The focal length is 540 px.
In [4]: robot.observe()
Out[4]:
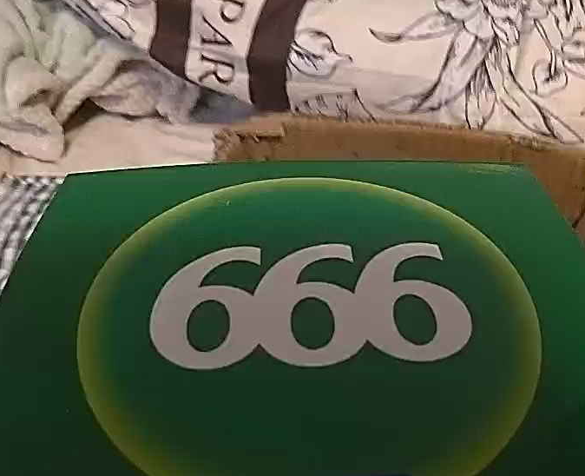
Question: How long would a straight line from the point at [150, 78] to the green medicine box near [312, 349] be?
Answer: 53.8cm

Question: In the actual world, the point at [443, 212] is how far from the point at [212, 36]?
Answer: 40.5cm

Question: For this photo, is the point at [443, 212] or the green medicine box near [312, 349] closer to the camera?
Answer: The green medicine box near [312, 349]

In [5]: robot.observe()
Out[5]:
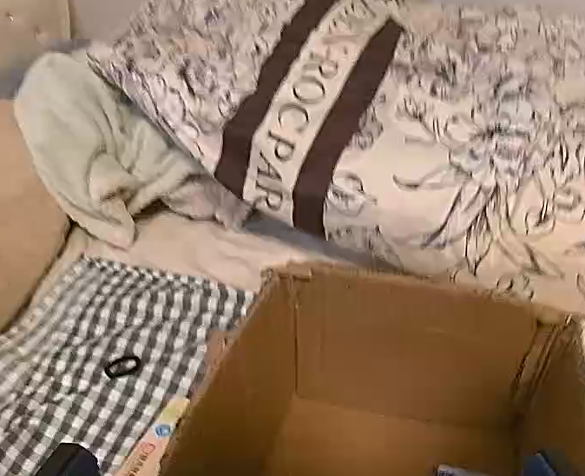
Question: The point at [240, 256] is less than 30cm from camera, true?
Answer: Nope

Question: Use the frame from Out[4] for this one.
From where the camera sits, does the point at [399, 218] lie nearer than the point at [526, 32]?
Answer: Yep

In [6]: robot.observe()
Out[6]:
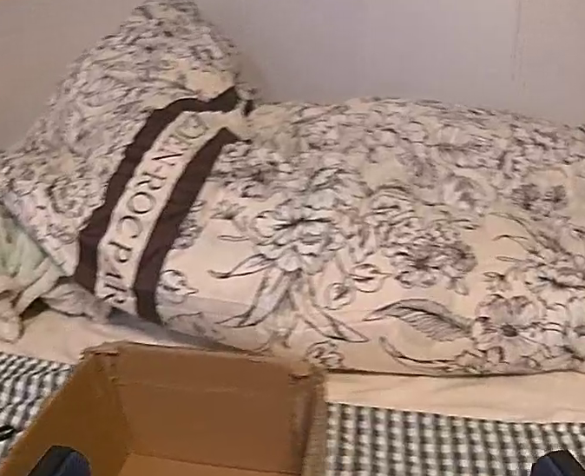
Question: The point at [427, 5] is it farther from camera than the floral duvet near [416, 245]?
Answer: Yep

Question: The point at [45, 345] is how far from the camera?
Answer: 72.4cm

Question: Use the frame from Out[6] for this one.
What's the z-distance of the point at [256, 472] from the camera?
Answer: 50.6cm

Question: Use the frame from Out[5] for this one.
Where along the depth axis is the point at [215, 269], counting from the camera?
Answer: 63.9cm

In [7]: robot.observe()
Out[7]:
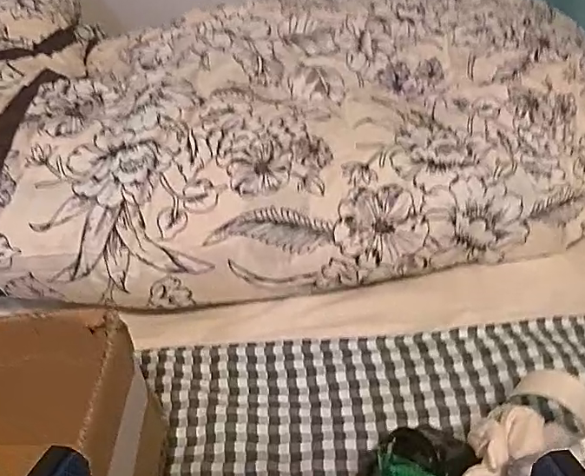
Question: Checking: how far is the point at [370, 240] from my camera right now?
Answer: 56.3cm

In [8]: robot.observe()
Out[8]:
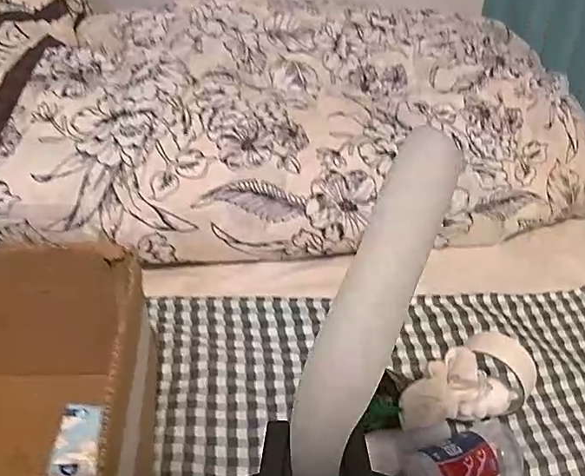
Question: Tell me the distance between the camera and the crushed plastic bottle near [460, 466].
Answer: 36.1cm

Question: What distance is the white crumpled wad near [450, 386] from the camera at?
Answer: 41.9cm

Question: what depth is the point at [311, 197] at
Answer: 64.5cm

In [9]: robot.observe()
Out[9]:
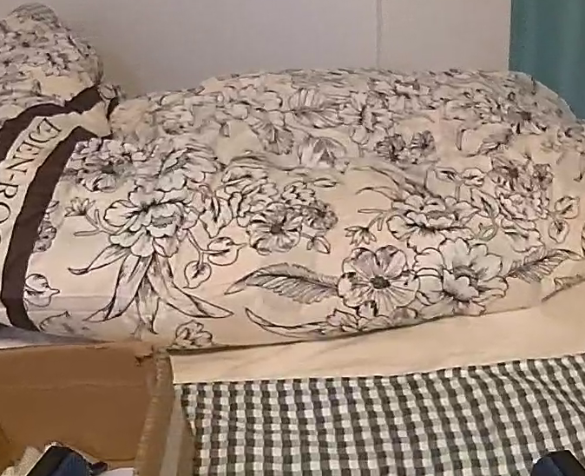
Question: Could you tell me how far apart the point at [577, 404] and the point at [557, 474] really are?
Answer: 50.4cm

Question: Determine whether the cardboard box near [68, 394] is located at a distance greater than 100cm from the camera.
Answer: Nope

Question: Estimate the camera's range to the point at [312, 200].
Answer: 69.4cm

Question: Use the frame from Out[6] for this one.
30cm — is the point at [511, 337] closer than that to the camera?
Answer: Nope

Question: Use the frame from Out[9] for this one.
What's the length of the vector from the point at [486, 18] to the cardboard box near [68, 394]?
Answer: 122.4cm

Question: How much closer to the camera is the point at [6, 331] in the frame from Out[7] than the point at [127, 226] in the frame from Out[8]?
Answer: 23.7cm

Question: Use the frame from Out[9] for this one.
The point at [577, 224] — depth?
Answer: 70.7cm

